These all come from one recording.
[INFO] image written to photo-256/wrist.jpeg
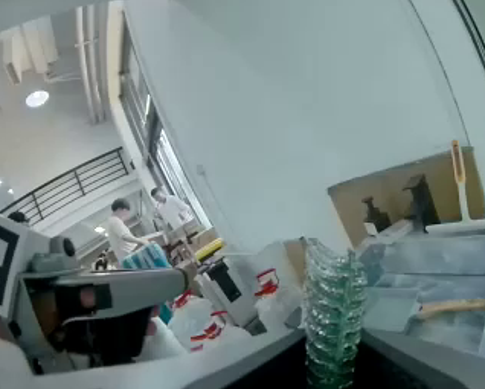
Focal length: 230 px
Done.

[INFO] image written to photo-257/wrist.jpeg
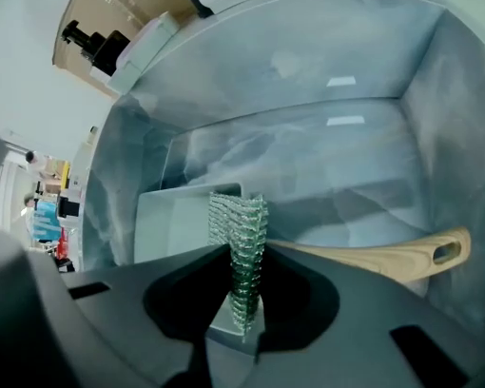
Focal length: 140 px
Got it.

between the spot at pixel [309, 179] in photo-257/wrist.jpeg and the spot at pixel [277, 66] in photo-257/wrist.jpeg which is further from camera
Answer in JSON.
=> {"estimate": "spot at pixel [309, 179] in photo-257/wrist.jpeg"}
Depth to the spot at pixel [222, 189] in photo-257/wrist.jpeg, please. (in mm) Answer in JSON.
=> {"estimate_mm": 168}
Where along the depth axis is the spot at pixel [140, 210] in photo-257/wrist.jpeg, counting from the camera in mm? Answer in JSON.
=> {"estimate_mm": 218}
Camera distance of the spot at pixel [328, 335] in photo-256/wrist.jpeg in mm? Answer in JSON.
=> {"estimate_mm": 71}
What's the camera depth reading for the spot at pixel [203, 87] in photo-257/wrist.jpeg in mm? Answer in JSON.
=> {"estimate_mm": 143}
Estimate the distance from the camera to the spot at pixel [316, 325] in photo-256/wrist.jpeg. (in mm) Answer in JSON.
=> {"estimate_mm": 76}
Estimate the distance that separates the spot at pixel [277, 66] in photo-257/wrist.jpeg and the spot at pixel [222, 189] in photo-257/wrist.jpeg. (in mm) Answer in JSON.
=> {"estimate_mm": 147}
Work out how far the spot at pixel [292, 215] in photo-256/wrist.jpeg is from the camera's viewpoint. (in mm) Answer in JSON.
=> {"estimate_mm": 1282}
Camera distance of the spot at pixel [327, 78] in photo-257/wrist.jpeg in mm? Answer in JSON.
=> {"estimate_mm": 110}
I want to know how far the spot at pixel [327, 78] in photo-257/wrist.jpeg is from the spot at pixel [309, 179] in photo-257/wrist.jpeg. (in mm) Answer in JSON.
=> {"estimate_mm": 116}
